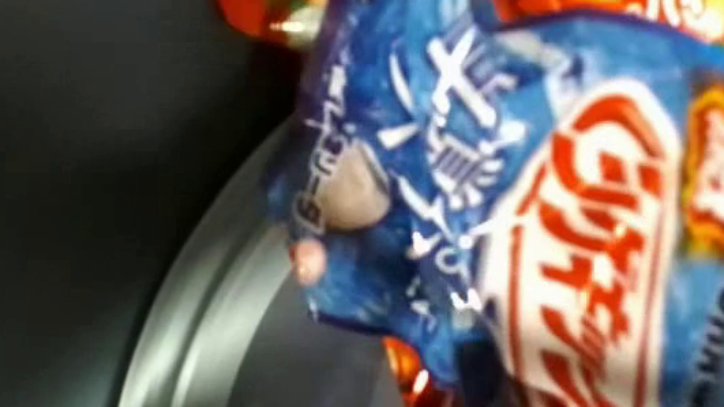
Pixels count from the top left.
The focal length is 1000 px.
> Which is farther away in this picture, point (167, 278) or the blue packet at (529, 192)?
Point (167, 278).
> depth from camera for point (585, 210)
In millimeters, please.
Roughly 132 millimeters.
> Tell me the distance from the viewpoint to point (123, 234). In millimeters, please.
Roughly 196 millimeters.
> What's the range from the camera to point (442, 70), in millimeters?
Roughly 146 millimeters.
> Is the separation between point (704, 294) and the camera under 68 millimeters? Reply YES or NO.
NO.
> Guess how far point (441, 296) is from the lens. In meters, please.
Roughly 0.148 meters.
